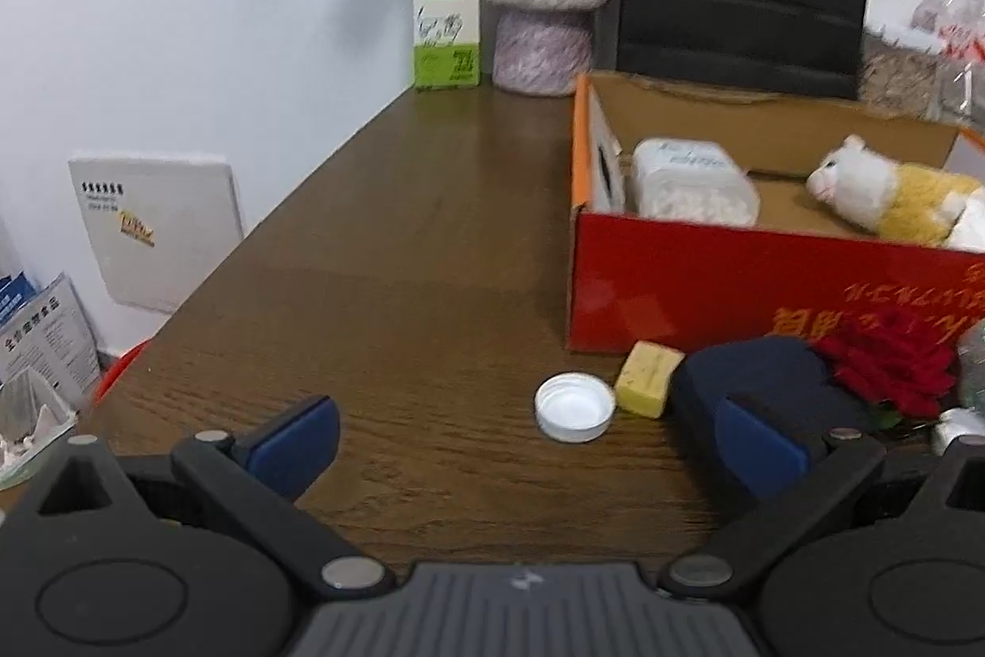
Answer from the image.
Question: Which half of the photo could you skip when looking for the plush toy, left or right?
Answer: left

Question: If you numbered the yellow block at (648, 369) and the plush toy from right to left, which would get number 1: the plush toy or the yellow block at (648, 369)?
Answer: the plush toy

Question: If the image is split into two equal columns numbered 0 and 1 from the left, which holds the white plastic container at (693, 181), column 1 or column 0?
Answer: column 1

Question: With the gripper at the image centre, which of its sides is less likely to bump the red cardboard box at (772, 277), right or left?
Answer: left

